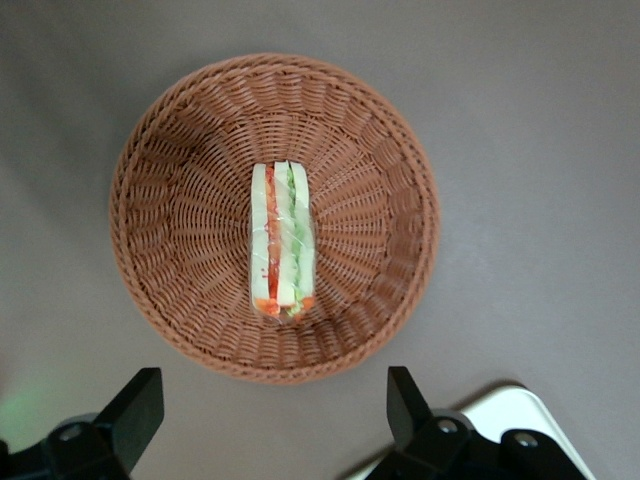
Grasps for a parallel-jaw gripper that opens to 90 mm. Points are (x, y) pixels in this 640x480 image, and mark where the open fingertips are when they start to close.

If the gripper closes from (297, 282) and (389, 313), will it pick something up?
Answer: No

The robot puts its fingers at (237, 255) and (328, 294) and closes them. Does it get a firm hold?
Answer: Yes

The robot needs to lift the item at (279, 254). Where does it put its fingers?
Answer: [[240, 268], [326, 262]]

